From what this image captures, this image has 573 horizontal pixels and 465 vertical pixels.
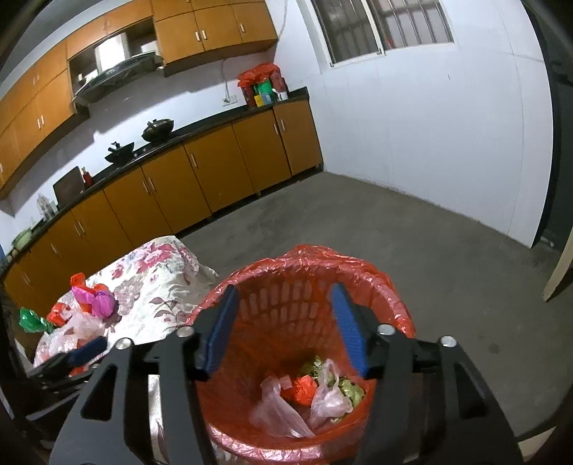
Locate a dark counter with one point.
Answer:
(179,136)

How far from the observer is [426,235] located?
3.215 feet

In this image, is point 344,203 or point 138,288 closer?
point 138,288

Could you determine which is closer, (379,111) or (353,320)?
(353,320)

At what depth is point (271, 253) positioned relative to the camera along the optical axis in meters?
1.25

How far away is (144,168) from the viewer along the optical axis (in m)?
1.38

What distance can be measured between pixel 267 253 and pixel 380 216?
71.1 centimetres

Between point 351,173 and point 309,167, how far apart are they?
0.43 metres

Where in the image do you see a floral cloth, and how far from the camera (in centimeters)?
[158,283], 37.3 centimeters

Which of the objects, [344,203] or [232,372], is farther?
[344,203]

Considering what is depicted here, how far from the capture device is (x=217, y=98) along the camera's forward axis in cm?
189.1

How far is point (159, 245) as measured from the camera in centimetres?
51.5

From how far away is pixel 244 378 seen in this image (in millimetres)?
307

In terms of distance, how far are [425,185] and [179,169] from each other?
175.6 cm

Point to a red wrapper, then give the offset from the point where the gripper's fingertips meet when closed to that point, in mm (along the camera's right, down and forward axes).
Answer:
(304, 388), offset (35, 263, 215)

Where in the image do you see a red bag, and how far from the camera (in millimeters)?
(260, 77), 1783 millimeters

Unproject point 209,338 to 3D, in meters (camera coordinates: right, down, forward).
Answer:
(-0.030, 0.042, 0.077)

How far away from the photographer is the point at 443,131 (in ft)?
2.91

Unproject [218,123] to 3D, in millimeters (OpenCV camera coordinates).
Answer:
(-532, -857, 1527)

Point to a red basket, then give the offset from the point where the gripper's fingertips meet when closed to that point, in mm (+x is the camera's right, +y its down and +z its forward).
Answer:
(287, 308), offset (1, 93, 232)

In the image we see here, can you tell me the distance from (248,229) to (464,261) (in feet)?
4.42

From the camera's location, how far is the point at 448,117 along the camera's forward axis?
0.81m
